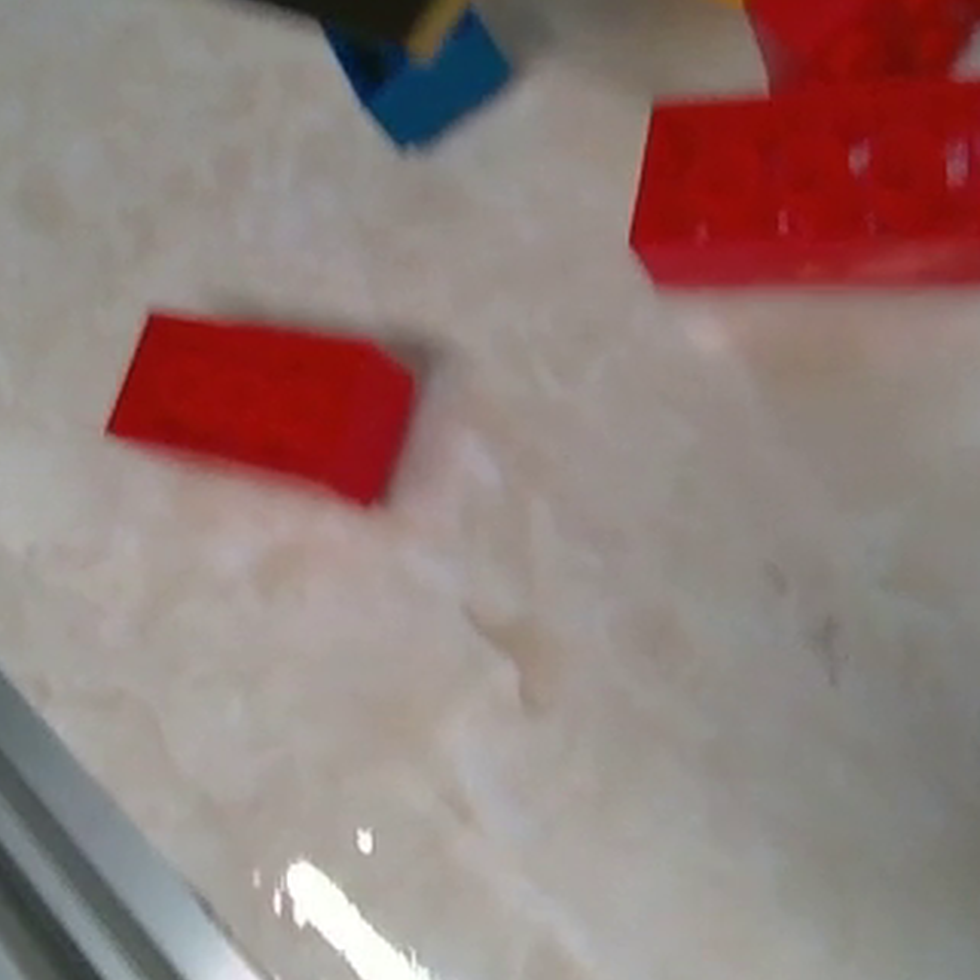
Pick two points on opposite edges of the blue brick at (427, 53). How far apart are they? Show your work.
Real size ≈ 3.1 cm
Edge pixels: (358, 100), (480, 19)
Size in the image = √((480 - 358)² + (100 - 19)²) = 146 px
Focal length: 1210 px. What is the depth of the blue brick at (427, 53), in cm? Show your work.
Distance = focal length · real size / size in the image = 1210 · 3.1 / 146 = 25.7 cm
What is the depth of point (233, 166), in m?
0.308
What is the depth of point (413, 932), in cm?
23.3
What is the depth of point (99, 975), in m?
0.269
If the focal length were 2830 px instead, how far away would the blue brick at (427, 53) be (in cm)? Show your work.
Distance = focal length · real size / size in the image = 2830 · 3.1 / 146 = 60.1 cm
